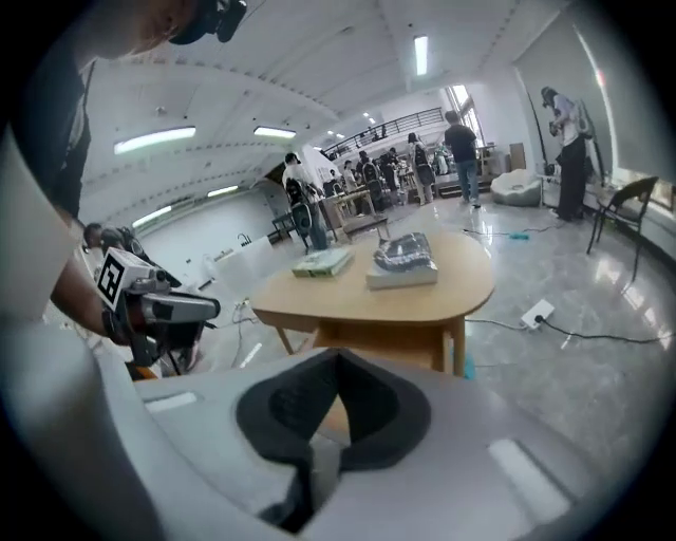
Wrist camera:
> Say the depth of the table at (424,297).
About 0.34 m.
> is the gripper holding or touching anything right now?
no, the gripper doesn't seem to be holding anything.
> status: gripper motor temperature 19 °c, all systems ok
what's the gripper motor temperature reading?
19 °c
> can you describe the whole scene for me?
it's a large white room with a shiny tiled floor and bright ceiling lights, seen through a fisheye lens. a light wooden table with a couple of book-like or packaged items on it stands in front of the gripper, and someone on the left has another gripper device with a black and white marker. lots of people are standing around further back, with a railing above them and a dark chair off to the right.
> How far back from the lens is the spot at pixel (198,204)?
About 4.22 m.
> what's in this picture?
a fisheye view from a gripper in a big bright room, with a small wooden table holding a couple of items and people in the background.
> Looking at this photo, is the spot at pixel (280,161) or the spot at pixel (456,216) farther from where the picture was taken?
The spot at pixel (280,161).
